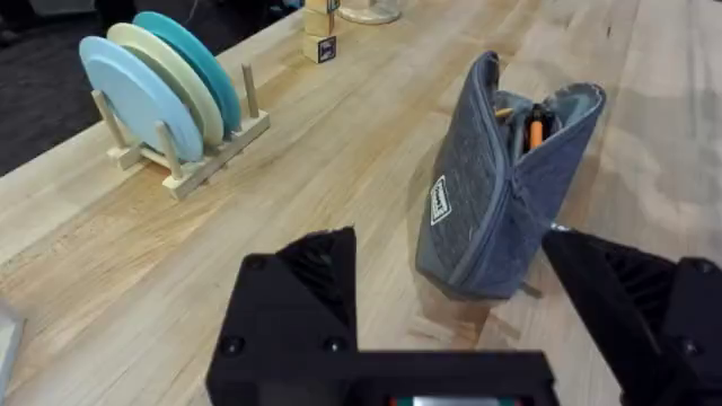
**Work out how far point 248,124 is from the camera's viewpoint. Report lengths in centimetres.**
39.9 centimetres

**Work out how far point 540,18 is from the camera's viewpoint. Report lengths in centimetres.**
65.2 centimetres

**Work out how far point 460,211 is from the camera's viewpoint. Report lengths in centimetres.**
28.2 centimetres

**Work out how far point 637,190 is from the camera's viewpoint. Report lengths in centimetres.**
39.6 centimetres

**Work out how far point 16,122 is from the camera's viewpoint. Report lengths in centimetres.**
165.9 centimetres

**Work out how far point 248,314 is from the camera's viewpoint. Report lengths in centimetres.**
12.0 centimetres

